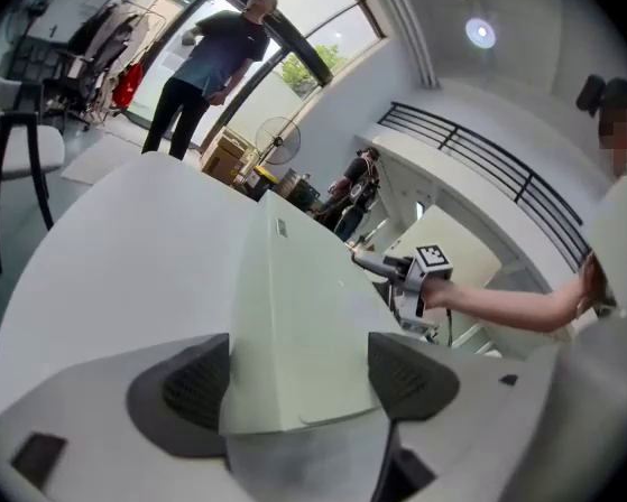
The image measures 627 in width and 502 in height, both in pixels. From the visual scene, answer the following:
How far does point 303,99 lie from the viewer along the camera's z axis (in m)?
2.468

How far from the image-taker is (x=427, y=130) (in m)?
2.518

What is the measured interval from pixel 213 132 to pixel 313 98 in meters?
1.875

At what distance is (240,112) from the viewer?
2.171 metres

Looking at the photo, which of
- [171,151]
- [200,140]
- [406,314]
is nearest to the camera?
[406,314]

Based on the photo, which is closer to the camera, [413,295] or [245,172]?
[413,295]

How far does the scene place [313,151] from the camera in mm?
3082

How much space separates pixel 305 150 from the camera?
2.986 meters

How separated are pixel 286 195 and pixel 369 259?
8.615 ft

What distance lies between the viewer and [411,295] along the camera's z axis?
25.9 cm

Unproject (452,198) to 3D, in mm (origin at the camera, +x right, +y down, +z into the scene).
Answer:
(2587, -959, 2602)

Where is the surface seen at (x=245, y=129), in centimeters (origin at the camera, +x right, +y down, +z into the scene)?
(-115.0, -211.9, 240.7)

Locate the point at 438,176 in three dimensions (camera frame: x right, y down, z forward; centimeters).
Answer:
(195.5, -115.6, 221.0)

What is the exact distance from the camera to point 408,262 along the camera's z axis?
0.285 m

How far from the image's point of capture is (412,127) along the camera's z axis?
270.6 centimetres

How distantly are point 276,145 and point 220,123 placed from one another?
3.370 ft

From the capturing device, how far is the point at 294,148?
2.680m

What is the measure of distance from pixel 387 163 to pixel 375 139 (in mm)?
947

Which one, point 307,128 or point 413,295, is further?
point 307,128

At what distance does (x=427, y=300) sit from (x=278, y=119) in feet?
10.145

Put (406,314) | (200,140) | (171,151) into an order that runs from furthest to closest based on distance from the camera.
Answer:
1. (200,140)
2. (171,151)
3. (406,314)

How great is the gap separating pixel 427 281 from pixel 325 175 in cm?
381.4
